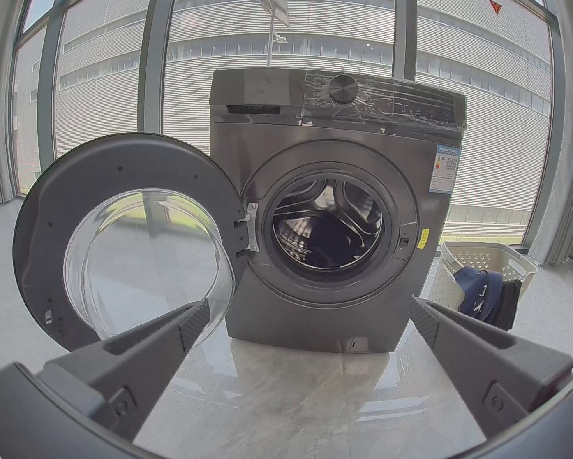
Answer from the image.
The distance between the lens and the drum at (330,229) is 55.3 centimetres.
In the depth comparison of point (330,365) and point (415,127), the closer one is point (415,127).
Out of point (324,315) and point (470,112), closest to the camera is point (324,315).
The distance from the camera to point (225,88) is 39.1 centimetres.
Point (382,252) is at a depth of 51.2 centimetres.
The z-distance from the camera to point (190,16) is 87.2 centimetres.
